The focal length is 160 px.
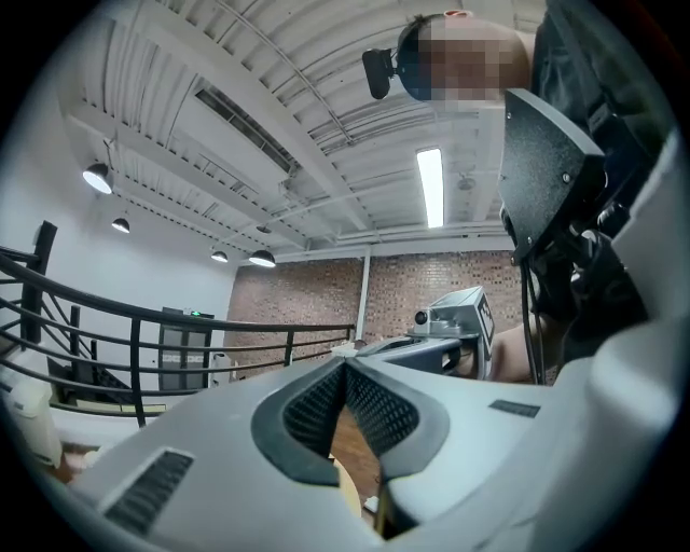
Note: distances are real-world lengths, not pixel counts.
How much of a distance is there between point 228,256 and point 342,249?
22.474 ft

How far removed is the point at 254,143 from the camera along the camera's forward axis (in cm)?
188.8

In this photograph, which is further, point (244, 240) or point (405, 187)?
point (244, 240)

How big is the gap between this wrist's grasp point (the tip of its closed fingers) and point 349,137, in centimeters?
302.9

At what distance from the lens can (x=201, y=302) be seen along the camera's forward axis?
6.566 m

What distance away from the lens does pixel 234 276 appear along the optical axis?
8147 mm

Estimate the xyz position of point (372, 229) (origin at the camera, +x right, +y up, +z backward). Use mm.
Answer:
(712, 1328, -4467)

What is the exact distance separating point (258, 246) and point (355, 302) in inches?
219.57

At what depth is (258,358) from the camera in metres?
6.067

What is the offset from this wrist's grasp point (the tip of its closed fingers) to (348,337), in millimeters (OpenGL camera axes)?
(33, -1643, -4172)

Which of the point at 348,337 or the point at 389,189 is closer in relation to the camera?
the point at 389,189

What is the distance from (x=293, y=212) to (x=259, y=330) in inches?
106.51

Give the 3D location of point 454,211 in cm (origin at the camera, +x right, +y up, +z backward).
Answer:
(265.7, 159.6, -346.9)

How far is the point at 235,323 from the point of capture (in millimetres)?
1643

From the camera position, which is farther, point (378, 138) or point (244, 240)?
point (244, 240)

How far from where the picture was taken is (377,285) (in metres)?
4.502

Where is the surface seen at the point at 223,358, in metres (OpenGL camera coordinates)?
(-6.531, -4.373, -6.866)

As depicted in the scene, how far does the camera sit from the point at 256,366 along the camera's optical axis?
5.999 ft

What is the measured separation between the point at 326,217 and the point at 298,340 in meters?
4.220

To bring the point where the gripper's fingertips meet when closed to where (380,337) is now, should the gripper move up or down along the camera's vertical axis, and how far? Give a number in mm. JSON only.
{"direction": "down", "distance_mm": 1592}

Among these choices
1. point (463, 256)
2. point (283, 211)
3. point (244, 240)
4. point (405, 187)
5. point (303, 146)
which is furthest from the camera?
point (244, 240)

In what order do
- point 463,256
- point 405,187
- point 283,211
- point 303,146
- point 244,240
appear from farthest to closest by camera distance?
point 244,240
point 283,211
point 463,256
point 405,187
point 303,146

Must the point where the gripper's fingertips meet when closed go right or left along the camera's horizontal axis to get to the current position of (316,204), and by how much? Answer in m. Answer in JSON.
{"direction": "left", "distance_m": 0.638}

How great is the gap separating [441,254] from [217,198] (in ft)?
19.182

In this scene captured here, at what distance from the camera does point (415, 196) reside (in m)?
3.280

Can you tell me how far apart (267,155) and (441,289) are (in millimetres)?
4551

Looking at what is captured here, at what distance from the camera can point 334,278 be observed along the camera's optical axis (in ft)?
17.336
